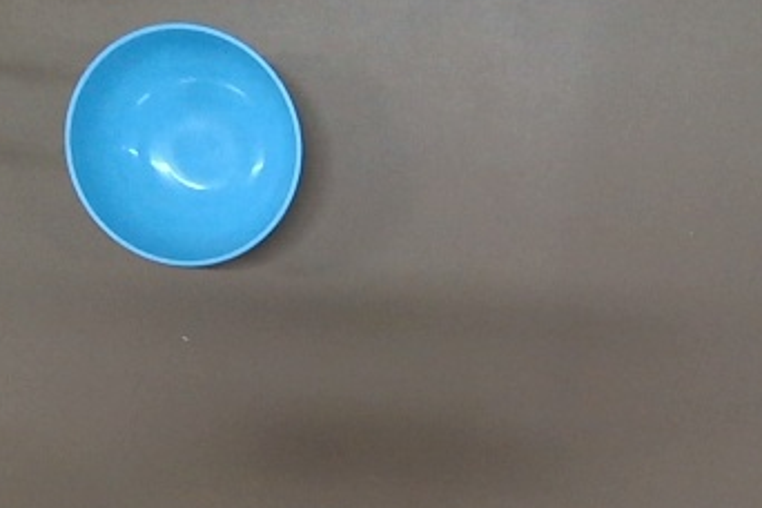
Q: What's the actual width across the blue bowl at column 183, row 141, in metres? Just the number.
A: 0.137
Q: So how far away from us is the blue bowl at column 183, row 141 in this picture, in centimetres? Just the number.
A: 52.9
